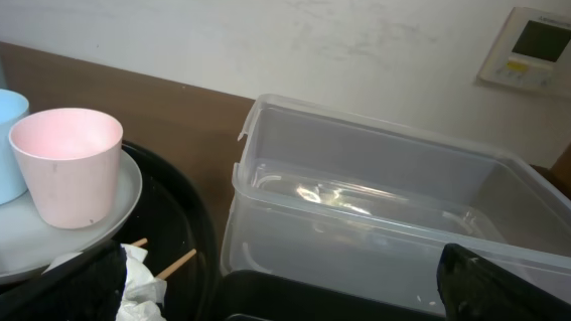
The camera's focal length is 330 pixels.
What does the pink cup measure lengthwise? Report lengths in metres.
0.102m
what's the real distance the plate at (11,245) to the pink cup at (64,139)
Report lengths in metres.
0.091m
